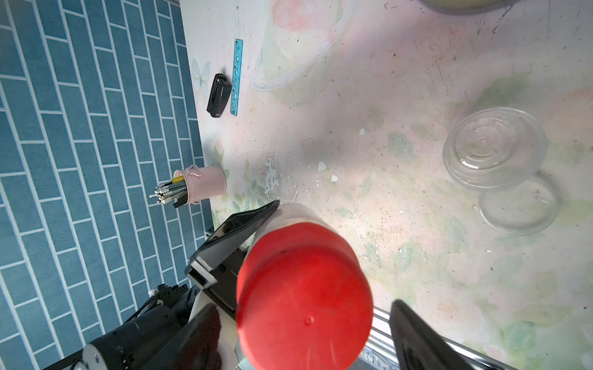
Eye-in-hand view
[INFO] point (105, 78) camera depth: 54.6 cm
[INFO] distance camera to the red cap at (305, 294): 8.9 cm
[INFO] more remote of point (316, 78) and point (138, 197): point (138, 197)
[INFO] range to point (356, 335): 9.1 cm
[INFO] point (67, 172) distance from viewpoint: 51.2 cm
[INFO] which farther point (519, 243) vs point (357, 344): point (519, 243)
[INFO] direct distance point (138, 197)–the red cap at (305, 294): 72.8 cm
